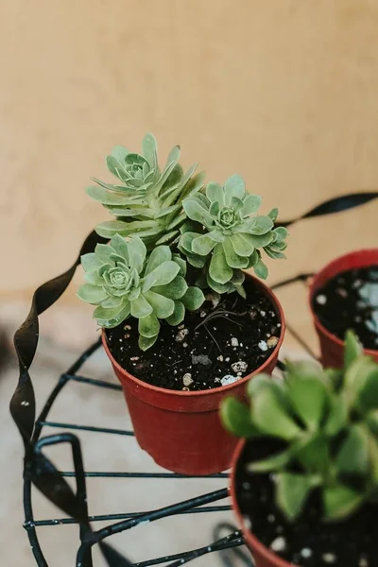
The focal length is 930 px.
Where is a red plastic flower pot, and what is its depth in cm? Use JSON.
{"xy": [187, 416], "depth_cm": 50.7}
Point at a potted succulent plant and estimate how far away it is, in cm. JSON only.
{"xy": [182, 301], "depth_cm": 51.6}
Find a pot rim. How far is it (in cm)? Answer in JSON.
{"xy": [218, 387], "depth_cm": 48.9}
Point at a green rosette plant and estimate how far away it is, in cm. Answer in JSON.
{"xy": [137, 286], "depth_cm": 49.3}
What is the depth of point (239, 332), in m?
0.531
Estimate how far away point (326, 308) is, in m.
0.626
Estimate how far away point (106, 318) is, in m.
0.494
